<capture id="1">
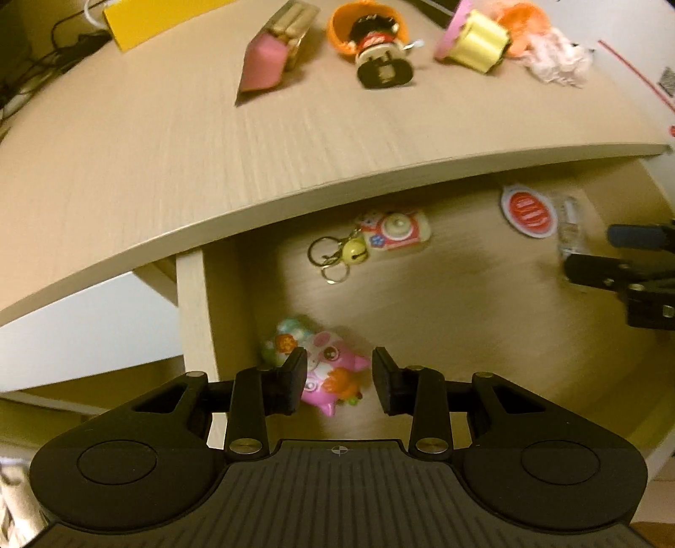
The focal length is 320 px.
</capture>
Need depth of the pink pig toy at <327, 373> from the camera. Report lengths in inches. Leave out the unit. 7.2
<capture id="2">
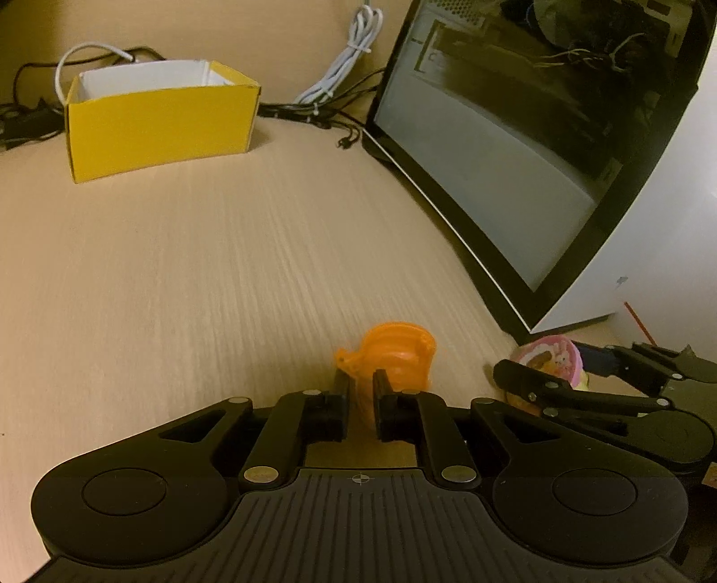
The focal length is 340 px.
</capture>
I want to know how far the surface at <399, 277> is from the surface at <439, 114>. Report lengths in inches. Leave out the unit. 7.2
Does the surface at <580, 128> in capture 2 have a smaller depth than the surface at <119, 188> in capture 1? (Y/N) N.
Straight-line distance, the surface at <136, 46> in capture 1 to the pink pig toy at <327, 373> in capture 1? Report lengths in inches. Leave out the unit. 17.2
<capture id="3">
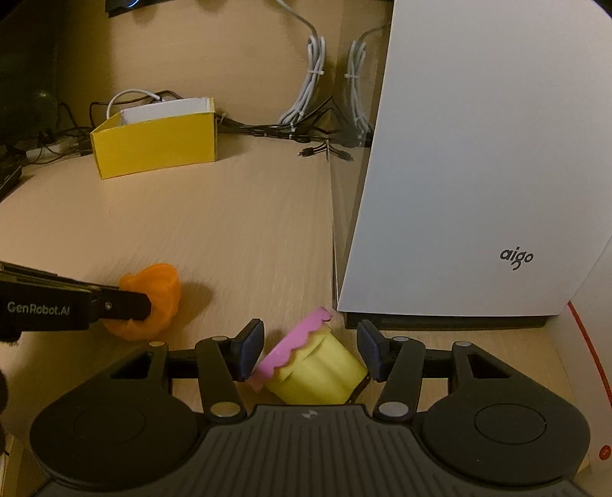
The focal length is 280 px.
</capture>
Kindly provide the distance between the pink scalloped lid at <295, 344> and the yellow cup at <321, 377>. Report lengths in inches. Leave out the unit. 0.8
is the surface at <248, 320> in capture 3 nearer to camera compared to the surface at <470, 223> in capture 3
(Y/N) N.
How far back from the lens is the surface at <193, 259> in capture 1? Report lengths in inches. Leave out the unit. 5.9
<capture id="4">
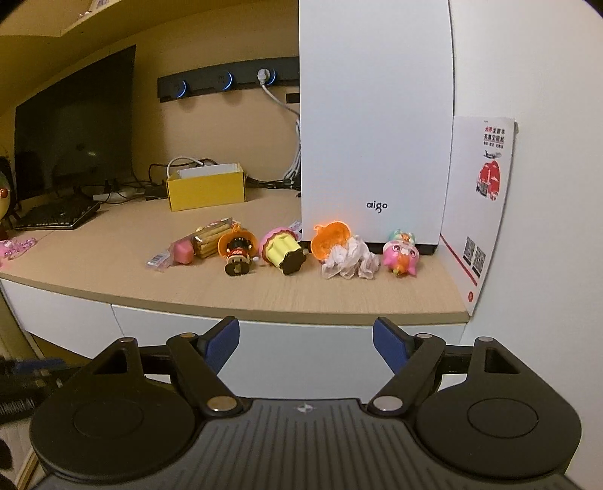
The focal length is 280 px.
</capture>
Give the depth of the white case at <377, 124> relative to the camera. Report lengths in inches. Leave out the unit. 12.9
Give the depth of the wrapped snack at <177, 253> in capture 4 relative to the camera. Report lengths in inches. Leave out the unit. 14.5
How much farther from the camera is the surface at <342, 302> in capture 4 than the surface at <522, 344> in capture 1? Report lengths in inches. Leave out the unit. 3.5
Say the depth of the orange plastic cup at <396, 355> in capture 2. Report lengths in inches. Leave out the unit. 6.0
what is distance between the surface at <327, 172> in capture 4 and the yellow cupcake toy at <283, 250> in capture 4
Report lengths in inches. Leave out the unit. 4.6
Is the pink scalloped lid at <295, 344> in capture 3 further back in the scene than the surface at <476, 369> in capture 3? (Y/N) Y.
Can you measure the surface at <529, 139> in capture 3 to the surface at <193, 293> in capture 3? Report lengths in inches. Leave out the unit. 9.2
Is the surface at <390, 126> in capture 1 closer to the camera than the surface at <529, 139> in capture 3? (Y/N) N.
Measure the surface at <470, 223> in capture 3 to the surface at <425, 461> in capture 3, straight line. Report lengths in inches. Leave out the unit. 4.9
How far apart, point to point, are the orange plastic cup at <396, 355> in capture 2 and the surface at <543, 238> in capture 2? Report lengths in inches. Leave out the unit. 5.5
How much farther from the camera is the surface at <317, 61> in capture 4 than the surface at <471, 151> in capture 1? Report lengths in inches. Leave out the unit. 6.2
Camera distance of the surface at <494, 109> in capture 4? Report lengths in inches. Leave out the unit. 8.3
